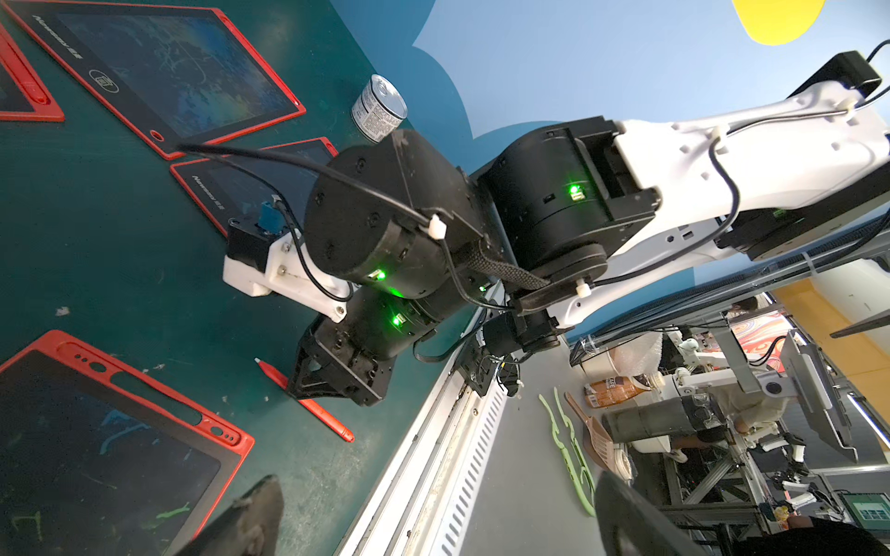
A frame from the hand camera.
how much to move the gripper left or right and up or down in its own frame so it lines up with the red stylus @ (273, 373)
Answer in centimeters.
Move the gripper 14.9 centimeters to the left and 9.2 centimeters down.
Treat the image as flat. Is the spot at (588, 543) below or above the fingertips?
The spot at (588, 543) appears below the fingertips in the image.
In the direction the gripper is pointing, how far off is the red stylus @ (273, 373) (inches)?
6.3 inches from the fingertips.
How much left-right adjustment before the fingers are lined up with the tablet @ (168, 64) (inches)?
Something like 10.9 inches to the left.
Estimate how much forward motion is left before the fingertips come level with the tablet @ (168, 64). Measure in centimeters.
Close to 32.4 centimeters.
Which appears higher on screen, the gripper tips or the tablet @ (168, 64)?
In the image, the tablet @ (168, 64) appears higher than the gripper tips.
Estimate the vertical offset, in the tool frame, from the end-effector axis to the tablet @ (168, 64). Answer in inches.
The up/down move of the end effector in its own frame that lines it up with the tablet @ (168, 64) is 5.8 inches up.
